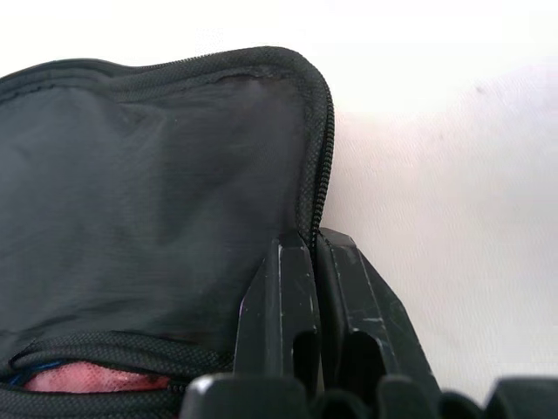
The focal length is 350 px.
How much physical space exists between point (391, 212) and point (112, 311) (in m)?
0.095

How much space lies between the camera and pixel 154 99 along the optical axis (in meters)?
0.140

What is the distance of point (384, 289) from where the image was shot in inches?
2.66

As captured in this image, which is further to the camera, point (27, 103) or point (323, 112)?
point (27, 103)

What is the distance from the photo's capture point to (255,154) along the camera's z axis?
110 millimetres

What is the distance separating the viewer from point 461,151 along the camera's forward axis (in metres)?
0.124

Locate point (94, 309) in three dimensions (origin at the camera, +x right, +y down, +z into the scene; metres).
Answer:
(-0.057, 0.031, 0.106)

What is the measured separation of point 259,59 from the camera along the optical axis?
12.1 cm

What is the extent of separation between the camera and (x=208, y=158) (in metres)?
0.113

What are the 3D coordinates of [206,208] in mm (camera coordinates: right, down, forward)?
(-23, -1, 107)

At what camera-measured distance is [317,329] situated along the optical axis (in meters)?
0.060

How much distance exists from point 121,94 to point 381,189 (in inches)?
4.69

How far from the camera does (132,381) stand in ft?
0.289

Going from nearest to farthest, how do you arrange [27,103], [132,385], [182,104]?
[132,385] < [182,104] < [27,103]

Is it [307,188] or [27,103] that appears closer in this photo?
[307,188]

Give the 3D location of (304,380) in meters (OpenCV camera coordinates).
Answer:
(0.005, 0.031, 0.062)

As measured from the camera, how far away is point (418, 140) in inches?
5.08

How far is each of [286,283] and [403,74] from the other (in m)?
0.113

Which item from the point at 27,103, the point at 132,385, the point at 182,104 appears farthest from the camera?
the point at 27,103

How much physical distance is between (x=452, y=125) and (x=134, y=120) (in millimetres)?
125

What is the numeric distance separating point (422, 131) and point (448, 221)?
0.121ft
